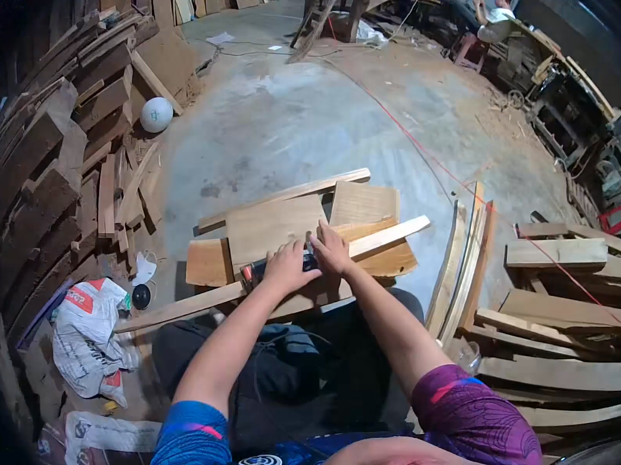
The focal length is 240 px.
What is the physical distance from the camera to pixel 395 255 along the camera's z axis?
69.1 cm

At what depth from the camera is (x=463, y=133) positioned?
1.120 meters

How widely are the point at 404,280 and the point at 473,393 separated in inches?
23.43

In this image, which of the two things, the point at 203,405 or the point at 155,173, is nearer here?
the point at 203,405

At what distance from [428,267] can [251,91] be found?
49.31 inches

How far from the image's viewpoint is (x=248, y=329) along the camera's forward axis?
0.375 m

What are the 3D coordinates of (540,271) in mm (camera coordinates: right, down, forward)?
(913, 155, 612)

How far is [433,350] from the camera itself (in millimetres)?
304

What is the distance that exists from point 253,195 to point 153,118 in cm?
69.3

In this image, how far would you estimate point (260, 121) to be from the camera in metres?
1.053

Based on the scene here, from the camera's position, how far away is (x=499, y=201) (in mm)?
937

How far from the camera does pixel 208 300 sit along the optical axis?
56.3cm

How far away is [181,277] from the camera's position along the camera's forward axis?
2.367 ft

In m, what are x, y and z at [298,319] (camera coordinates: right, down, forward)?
(-0.036, 0.237, 0.624)

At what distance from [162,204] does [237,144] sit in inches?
16.33

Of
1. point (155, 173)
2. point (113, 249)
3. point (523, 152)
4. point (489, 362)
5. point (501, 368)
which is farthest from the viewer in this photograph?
point (523, 152)

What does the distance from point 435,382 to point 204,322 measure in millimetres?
677

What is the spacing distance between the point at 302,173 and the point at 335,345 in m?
0.643

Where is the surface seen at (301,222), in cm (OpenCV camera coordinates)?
(-2.6, -3.0, 70.0)

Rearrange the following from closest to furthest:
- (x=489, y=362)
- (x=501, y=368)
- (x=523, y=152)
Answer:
(x=501, y=368) < (x=489, y=362) < (x=523, y=152)

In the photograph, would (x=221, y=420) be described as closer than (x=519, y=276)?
Yes

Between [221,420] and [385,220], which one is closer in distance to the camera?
[221,420]

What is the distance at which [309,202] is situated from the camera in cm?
75.0
